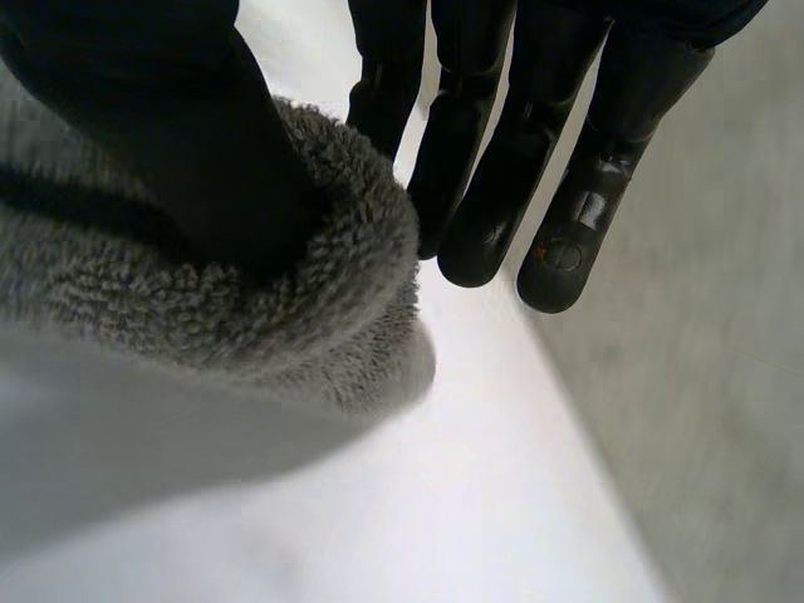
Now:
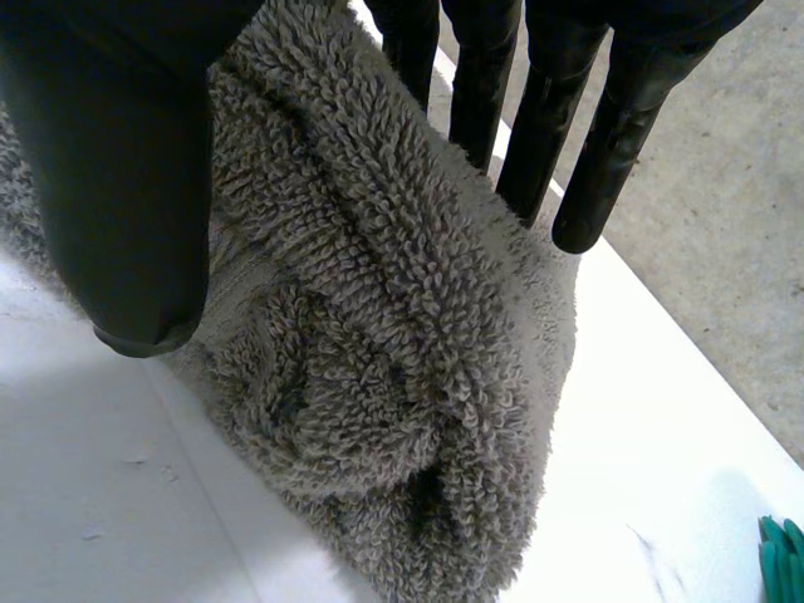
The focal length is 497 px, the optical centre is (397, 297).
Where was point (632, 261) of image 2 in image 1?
[594, 449]
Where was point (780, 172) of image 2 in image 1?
[731, 416]
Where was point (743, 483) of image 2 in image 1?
out of view
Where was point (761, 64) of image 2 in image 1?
[732, 322]
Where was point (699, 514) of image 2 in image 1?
out of view
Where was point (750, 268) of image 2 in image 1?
[692, 488]
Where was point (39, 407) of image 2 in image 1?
out of view
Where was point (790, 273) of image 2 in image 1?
[724, 504]
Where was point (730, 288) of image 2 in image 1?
[672, 500]
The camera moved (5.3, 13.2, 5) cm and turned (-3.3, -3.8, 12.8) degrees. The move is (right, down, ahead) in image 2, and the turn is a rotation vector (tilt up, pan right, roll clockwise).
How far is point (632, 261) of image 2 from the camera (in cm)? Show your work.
In image 1: (594, 449)
Lens distortion: small
Corrected for the turn = (594, 449) rotated by (3.3, 3.8, -12.8) degrees = (657, 371)
Parallax in y = 371 - 261 = 110 px
Pixels from centre = 371 - 297 = 74 px
Depth = (focal length * move down - pixels from centre * move ahead) / parallax = (497 * 13.2 - 74 * 5) / 110 = (6560.4 - 370) / 110 = 6190.4 / 110 = 56.3 cm
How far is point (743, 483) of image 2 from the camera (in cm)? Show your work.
In image 1: out of view, so can't triangulate
Estimated depth ~ 33.8 cm
